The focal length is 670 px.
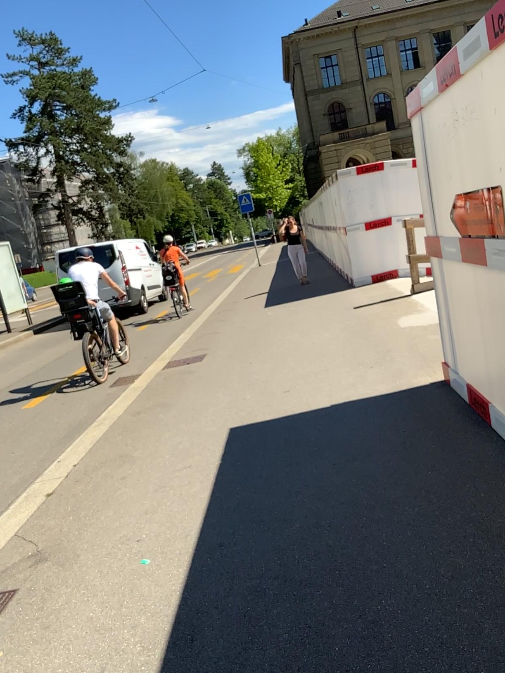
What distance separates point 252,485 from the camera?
3.81 m

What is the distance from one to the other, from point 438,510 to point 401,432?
3.76ft

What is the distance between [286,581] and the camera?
2.70 meters

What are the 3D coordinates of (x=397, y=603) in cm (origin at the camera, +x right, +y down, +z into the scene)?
(53, 97, 239)

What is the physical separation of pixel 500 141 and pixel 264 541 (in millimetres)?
2090

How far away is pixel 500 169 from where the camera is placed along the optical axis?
2.98 meters

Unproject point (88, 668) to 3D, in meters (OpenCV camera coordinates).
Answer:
(-0.60, 1.22, 2.42)

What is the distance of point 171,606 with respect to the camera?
8.93ft

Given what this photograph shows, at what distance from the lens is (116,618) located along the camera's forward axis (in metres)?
2.72

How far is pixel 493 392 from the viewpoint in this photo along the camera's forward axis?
3.66 metres

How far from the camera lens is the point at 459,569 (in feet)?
8.28

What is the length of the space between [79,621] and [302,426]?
2.28 m

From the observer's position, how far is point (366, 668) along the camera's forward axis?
209 centimetres

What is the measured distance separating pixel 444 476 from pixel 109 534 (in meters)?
1.82

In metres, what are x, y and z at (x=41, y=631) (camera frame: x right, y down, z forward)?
(-0.88, 1.23, 2.76)

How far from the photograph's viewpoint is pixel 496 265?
320cm
